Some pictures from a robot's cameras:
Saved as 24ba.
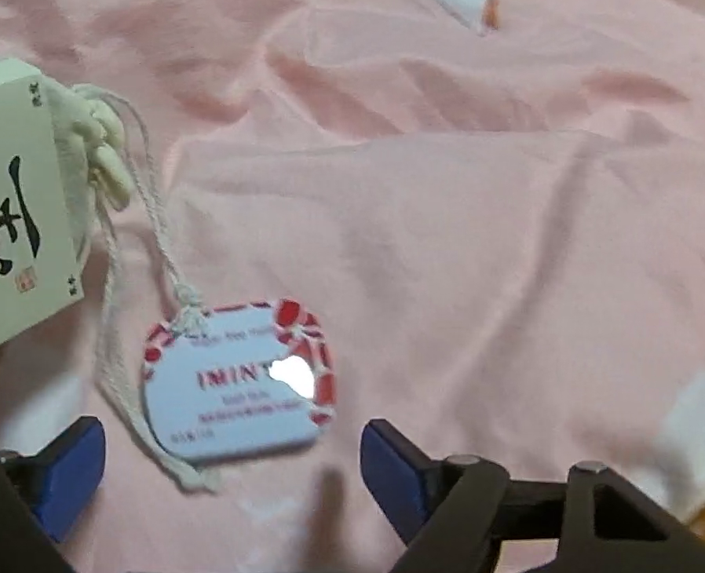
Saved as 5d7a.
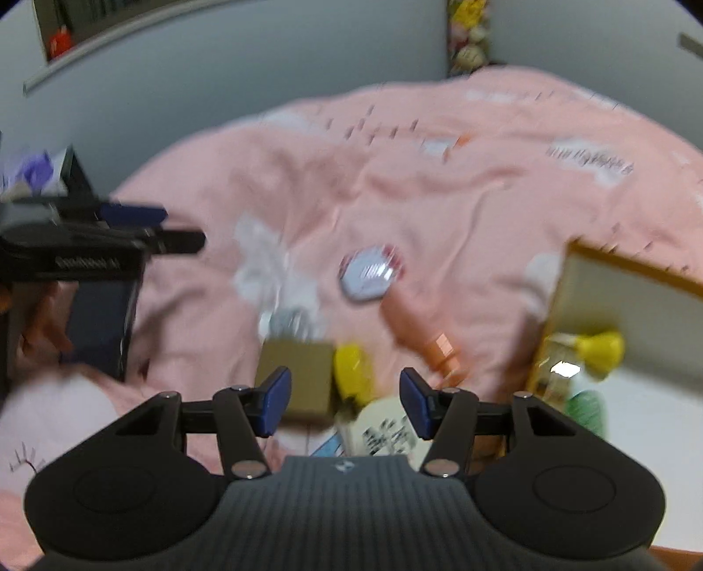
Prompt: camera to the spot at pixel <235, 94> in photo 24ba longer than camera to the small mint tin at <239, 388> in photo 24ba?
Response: Yes

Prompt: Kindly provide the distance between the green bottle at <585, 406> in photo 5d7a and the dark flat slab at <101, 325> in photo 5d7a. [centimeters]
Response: Approximately 38.3 centimetres

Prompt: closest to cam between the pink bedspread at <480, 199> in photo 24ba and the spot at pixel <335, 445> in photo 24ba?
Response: The spot at pixel <335, 445> in photo 24ba

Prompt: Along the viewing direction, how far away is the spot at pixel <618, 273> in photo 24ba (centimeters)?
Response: Approximately 21.5 centimetres

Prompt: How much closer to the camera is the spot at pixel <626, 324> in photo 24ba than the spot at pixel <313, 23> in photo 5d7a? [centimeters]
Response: 83.5 centimetres

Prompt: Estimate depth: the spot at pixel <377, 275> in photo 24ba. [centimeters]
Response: Approximately 21.3 centimetres

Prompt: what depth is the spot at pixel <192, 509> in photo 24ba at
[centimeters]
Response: Approximately 17.4 centimetres

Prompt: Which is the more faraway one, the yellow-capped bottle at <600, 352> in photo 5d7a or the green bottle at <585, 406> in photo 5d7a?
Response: The yellow-capped bottle

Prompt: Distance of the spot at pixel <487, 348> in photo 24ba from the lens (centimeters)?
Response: Approximately 21.0 centimetres

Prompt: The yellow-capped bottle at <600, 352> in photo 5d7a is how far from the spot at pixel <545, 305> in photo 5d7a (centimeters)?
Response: Approximately 7.5 centimetres

